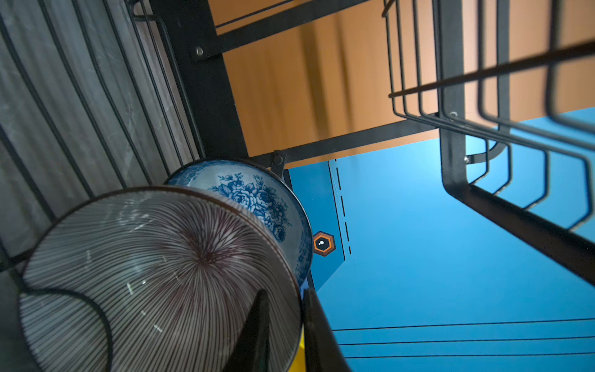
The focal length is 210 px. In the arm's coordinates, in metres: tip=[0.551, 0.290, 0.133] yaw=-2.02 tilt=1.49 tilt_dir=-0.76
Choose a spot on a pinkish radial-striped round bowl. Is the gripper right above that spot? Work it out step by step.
Pinkish radial-striped round bowl: pixel (154, 274)
Going straight down, the gripper lands at: (127, 316)
Offset right in the picture ≈ -0.002 m
Offset up in the picture ≈ 0.019 m
Picture right, in the arm's axes = (cos(yaw), sin(yaw)) = (cos(-2.02), sin(-2.02)) = (-0.434, -0.901)
Picture up, in the arm's axes = (-sin(yaw), cos(yaw)) = (0.901, -0.434)
Move = offset right × picture right + offset up × picture up = -0.002 × (-0.434, -0.901) + 0.019 × (0.901, -0.434) = (0.018, -0.006) m
New position = tip + move = (0.551, 0.290) + (0.018, -0.006) = (0.569, 0.284) m
Distance to move = √(0.018² + (-0.006)²) = 0.019 m
Lined up (within 0.02 m)? 0.019 < 0.02, so yes
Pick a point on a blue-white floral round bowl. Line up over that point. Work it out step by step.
Blue-white floral round bowl: pixel (248, 193)
Going straight down, the gripper lands at: (127, 316)
Offset right in the picture ≈ 0.026 m
Offset up in the picture ≈ 0.093 m
Picture right, in the arm's axes = (cos(yaw), sin(yaw)) = (cos(-2.02), sin(-2.02)) = (-0.434, -0.901)
Picture up, in the arm's axes = (-sin(yaw), cos(yaw)) = (0.901, -0.434)
Move = offset right × picture right + offset up × picture up = 0.026 × (-0.434, -0.901) + 0.093 × (0.901, -0.434) = (0.073, -0.064) m
New position = tip + move = (0.551, 0.290) + (0.073, -0.064) = (0.624, 0.226) m
Distance to move = √(0.073² + (-0.064)²) = 0.097 m
Lined up before the move (within 0.02 m)? 0.097 ≥ 0.02, so no
